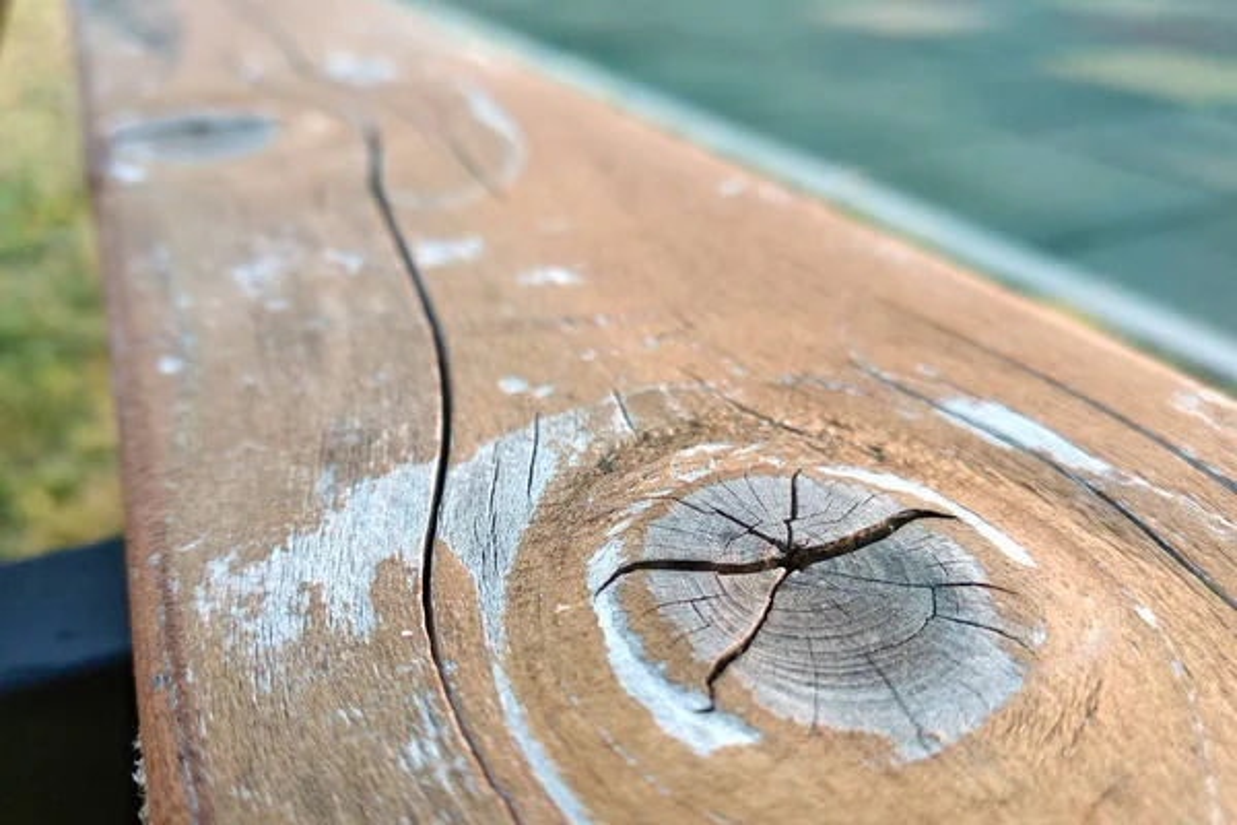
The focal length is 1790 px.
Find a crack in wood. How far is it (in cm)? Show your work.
Position in the image: (780, 562)
Edge pixels: (594, 595), (953, 516)
Apparent span = √((953 - 594)² + (595 - 516)²) = 368 px
Real span ≈ 3.1 cm
Depth = focal length · real span / apparent span = 1790 · 3.1 / 368 = 15.1 cm
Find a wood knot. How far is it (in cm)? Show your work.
Position in the image: (821, 607)
Edge pixels: (615, 545), (1023, 665)
Apparent span = √((1023 - 615)² + (665 - 545)²) = 425 px
Real span ≈ 3.4 cm
Depth = focal length · real span / apparent span = 1790 · 3.4 / 425 = 14.3 cm
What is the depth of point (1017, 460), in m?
0.168
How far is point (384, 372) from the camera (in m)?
0.192
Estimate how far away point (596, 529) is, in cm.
15.6
